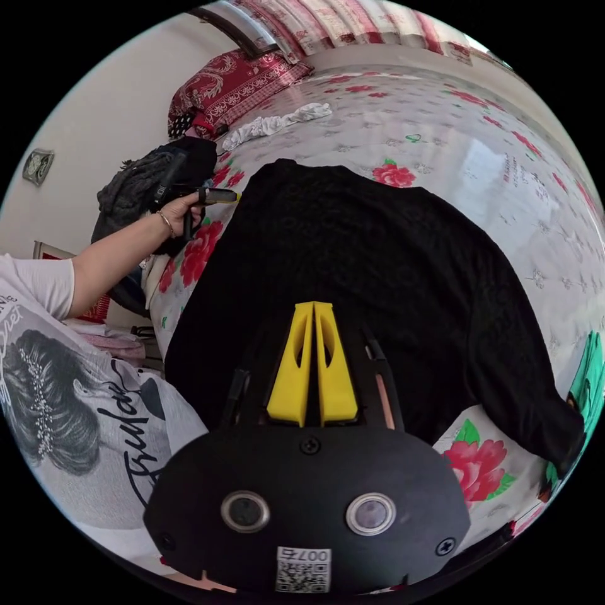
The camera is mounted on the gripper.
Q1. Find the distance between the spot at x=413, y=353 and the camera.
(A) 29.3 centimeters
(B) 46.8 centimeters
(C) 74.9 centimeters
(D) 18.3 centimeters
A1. D

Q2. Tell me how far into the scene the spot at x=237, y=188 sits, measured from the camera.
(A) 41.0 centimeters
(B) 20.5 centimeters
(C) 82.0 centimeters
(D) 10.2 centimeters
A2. A

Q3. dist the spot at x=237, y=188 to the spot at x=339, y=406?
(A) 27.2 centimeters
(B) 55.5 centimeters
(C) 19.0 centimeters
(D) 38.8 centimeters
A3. B

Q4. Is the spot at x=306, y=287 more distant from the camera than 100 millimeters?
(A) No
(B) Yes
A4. B

